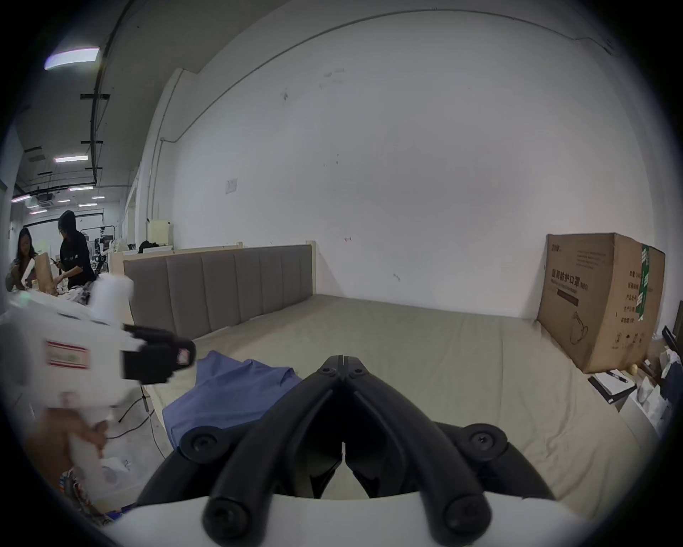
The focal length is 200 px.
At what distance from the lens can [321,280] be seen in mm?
1444

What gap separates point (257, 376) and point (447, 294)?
103.6 centimetres

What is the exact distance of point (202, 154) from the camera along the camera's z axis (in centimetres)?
209.4

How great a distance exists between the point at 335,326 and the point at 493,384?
0.655 m

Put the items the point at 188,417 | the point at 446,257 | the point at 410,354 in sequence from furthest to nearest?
the point at 446,257
the point at 410,354
the point at 188,417

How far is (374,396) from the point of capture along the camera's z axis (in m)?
0.070

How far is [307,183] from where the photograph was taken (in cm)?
138.4

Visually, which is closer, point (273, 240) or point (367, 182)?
point (367, 182)

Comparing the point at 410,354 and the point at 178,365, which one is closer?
the point at 178,365

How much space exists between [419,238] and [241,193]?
1.672 m

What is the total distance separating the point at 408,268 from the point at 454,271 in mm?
273

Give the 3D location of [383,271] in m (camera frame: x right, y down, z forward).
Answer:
(0.261, -0.013, 1.227)

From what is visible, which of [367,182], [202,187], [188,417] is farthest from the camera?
[202,187]

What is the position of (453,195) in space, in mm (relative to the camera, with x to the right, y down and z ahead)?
(625, -439, 968)

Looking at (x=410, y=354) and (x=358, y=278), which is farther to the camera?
(x=358, y=278)

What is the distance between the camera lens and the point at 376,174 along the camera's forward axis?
1.151 m

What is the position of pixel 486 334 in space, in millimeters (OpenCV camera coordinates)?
(638, 265, 714)

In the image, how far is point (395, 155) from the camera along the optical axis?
107.4 centimetres

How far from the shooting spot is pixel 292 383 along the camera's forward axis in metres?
0.483

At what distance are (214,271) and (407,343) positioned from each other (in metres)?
0.826

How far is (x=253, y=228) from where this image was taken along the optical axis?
1712 mm

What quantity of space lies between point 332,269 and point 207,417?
116.0 cm

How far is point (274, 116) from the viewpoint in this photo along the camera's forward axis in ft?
4.738
